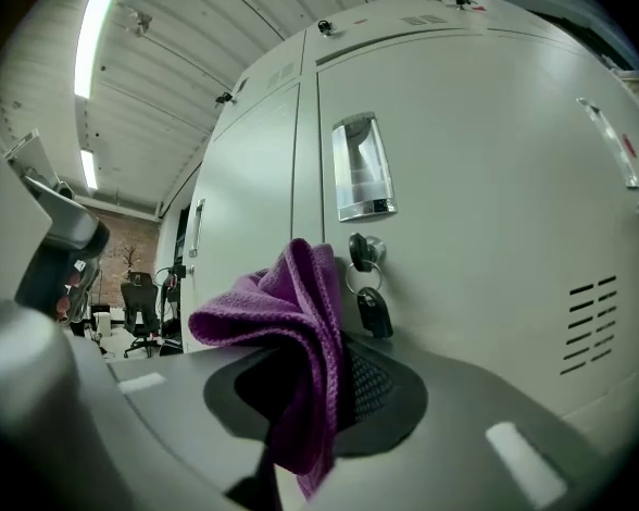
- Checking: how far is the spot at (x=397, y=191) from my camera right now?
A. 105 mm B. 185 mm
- A
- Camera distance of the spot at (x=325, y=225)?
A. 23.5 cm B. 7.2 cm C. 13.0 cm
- C
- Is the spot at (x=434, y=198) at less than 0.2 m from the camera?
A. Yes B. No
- A
